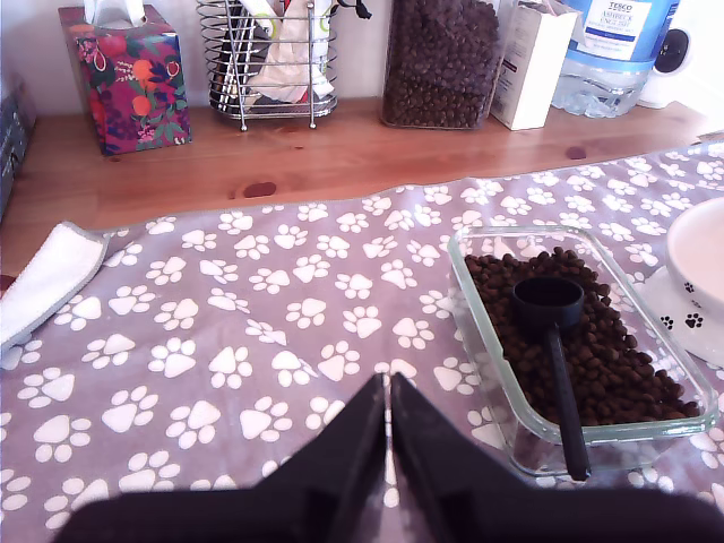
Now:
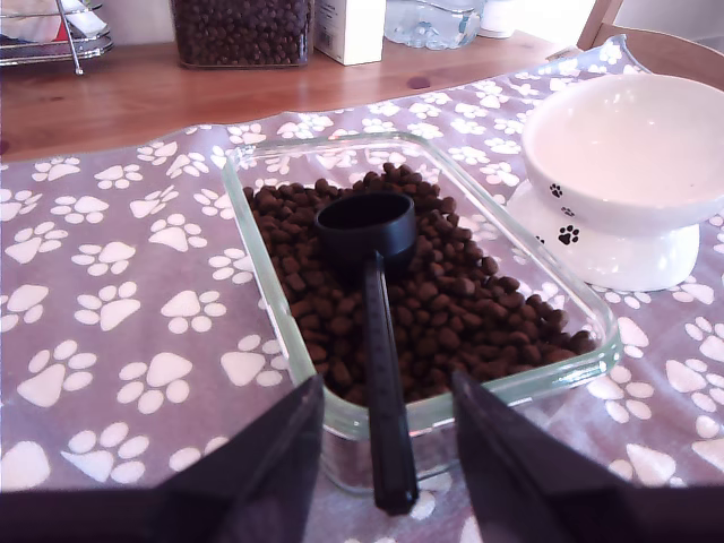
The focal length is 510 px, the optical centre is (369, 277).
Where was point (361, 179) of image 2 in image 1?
[536, 256]
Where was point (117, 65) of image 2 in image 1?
[335, 118]
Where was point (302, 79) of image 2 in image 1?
[476, 143]
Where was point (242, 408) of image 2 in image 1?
[450, 405]
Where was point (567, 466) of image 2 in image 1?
on the gripper
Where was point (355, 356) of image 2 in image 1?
[535, 389]
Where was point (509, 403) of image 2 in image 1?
[638, 437]
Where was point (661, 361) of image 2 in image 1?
out of view
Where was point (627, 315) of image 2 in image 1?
out of view
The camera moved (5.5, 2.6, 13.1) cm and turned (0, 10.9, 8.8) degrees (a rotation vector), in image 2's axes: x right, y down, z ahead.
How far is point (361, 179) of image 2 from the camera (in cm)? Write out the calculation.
Match in image 1: (536, 256)
Lens distortion: small
With the camera's turn undone = (536, 256) rotated by (0, -10.9, -8.8) degrees = (429, 240)
Shift in x = 429 - 361 = 68 px
Pixels from centre = 429 - 369 = 60 px
Depth = (focal length * move right - pixels from centre * move ahead) / shift = (510 * 5.5 - 60 * 13.1) / 68 = (2805 - 786) / 68 = 2019 / 68 = 29.7 cm
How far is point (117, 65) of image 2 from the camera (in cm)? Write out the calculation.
Match in image 1: (335, 118)
Lens distortion: small
With the camera's turn undone = (335, 118) rotated by (0, -10.9, -8.8) degrees = (210, 127)
Shift in x = 210 - 117 = 93 px
Pixels from centre = 210 - 369 = -159 px
Depth = (focal length * move right - pixels from centre * move ahead) / shift = (510 * 5.5 - (-159) * 13.1) / 93 = (2805 - (-2082.9)) / 93 = 4887.9 / 93 = 52.6 cm
